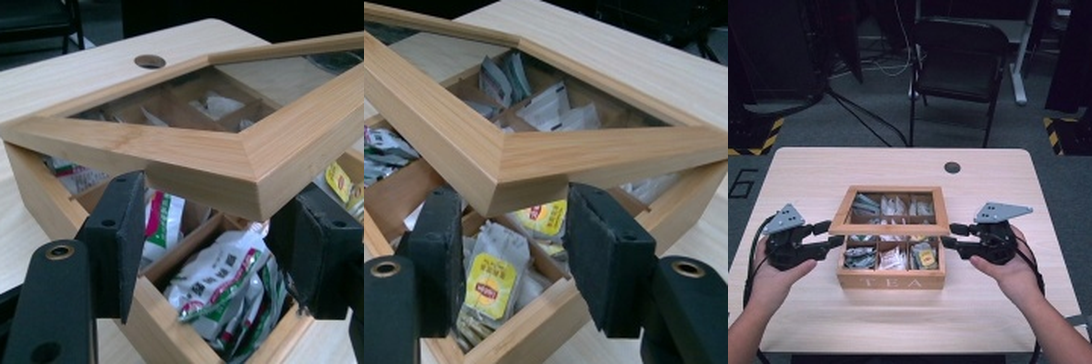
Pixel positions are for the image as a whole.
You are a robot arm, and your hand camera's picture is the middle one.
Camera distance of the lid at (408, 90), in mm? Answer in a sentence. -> The distance between the lens and the lid at (408, 90) is 113 mm.
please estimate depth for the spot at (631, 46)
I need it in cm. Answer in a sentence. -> The range from the camera to the spot at (631, 46) is 52.3 cm.
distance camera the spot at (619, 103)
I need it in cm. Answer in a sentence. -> The estimated depth of the spot at (619, 103) from the camera is 30.5 cm.
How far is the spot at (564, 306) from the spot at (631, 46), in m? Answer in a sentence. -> The actual distance between the spot at (564, 306) and the spot at (631, 46) is close to 0.434 m.
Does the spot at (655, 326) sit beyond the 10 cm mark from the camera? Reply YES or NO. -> NO
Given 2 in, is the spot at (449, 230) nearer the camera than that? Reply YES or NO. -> NO
